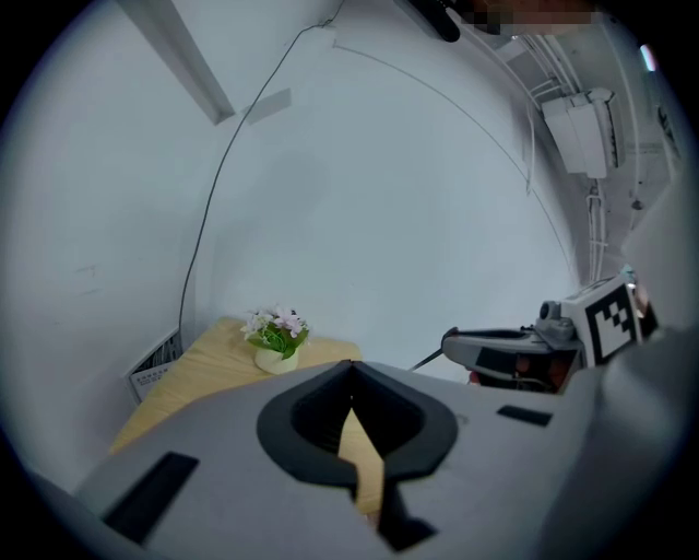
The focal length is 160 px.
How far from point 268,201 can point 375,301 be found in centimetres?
60.7

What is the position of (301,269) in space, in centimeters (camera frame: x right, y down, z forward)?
(-19.3, -3.9, 64.0)

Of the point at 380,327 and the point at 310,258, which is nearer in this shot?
the point at 310,258

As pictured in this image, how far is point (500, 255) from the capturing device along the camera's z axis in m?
0.881

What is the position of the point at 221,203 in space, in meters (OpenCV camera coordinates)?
(-0.502, -0.293, 0.512)

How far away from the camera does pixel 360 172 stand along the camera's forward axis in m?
0.618

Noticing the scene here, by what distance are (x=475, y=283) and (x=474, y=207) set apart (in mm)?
450

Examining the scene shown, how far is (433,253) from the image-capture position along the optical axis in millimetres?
755

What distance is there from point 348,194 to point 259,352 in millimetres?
648

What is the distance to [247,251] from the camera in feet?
1.892

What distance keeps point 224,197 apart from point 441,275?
1.040m

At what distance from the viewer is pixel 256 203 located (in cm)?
55.0

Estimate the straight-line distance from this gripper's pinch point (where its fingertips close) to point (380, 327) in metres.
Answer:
0.686

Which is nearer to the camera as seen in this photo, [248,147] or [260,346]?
[260,346]

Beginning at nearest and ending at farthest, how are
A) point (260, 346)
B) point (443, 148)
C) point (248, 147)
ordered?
point (260, 346)
point (248, 147)
point (443, 148)

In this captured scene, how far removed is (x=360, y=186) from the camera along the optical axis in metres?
0.630

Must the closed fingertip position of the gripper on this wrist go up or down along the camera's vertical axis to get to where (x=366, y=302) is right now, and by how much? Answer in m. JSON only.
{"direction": "down", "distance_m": 0.049}

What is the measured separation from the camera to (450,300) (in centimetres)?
82.5

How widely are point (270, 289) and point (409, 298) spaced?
62.2 centimetres

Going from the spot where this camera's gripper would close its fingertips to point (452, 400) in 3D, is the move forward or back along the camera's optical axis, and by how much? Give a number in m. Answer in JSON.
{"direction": "back", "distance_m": 0.060}

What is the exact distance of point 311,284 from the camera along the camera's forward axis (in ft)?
2.164

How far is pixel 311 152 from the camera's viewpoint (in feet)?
1.828

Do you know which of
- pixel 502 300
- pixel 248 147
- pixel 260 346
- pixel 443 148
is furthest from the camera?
pixel 502 300

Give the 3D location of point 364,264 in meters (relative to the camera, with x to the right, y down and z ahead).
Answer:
(0.058, -0.065, 0.694)

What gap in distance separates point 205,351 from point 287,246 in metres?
0.460

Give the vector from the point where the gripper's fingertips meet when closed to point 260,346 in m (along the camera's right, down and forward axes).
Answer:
(-0.253, 0.128, 0.289)

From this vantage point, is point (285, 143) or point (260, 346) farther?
point (285, 143)
